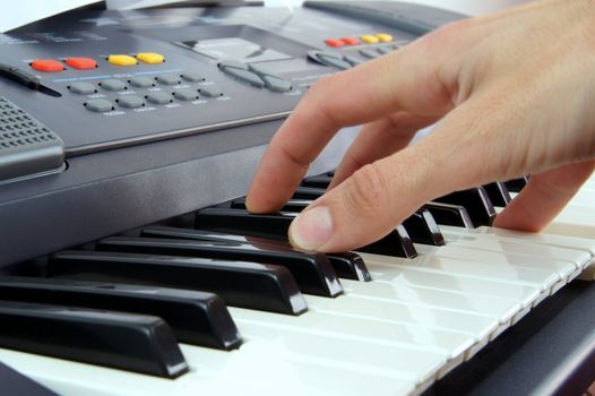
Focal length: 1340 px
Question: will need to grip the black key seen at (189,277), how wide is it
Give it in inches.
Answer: 0.3 in

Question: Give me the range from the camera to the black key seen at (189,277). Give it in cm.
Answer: 37.5 cm

